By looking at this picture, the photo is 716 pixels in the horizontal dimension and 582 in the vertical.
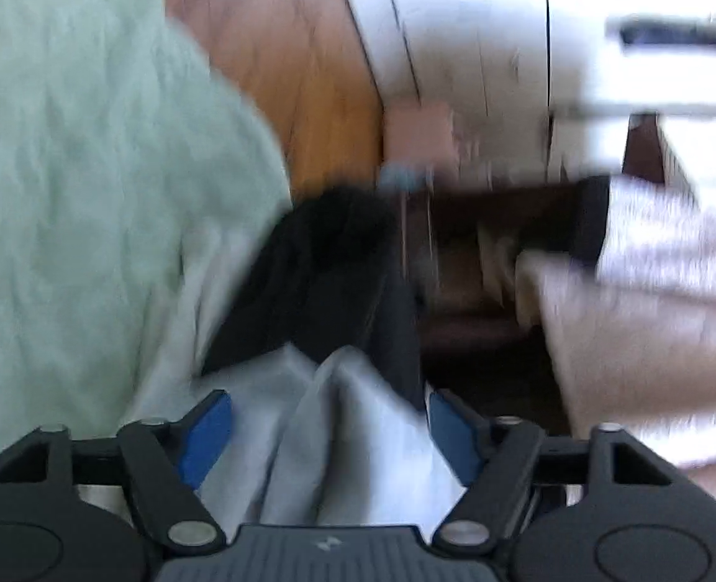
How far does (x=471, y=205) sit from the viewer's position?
110.0cm

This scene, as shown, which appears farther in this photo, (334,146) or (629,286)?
(334,146)

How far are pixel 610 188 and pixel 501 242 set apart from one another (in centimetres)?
52.7

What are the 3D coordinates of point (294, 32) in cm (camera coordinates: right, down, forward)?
(-9.5, -41.4, 65.5)

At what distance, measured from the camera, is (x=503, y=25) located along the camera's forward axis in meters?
1.11

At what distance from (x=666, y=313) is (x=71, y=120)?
0.73 metres

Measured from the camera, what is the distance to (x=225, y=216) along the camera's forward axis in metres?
0.34

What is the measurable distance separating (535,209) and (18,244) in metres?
1.08

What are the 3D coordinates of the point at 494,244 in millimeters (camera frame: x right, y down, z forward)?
(349, -119, 1146)

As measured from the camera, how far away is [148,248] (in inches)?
10.76

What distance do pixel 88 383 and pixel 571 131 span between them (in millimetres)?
1601

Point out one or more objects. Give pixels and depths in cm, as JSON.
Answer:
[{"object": "fluffy cream garment", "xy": [693, 312], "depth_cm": 56.7}, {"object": "black garment", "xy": [321, 281], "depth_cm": 27.3}]

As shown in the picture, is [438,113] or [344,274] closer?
[344,274]

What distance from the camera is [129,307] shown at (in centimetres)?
25.3

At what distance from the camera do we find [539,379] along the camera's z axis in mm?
762

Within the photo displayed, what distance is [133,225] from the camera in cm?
26.2

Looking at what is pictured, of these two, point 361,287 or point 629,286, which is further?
point 629,286

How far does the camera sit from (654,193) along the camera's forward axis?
1.984 feet
